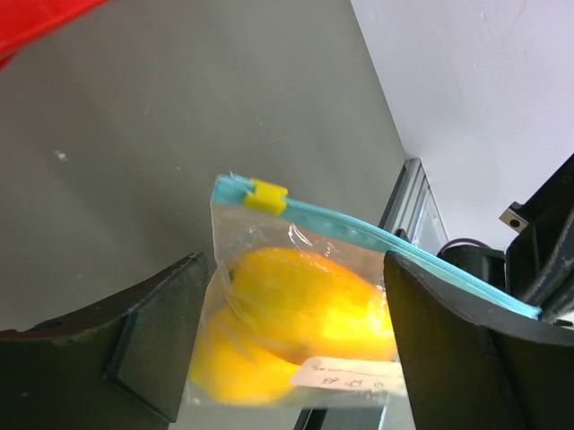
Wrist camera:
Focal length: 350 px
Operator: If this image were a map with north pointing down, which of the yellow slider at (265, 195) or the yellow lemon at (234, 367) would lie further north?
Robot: the yellow lemon
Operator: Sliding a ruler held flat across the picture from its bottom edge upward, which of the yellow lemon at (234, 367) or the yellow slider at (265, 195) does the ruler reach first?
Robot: the yellow lemon
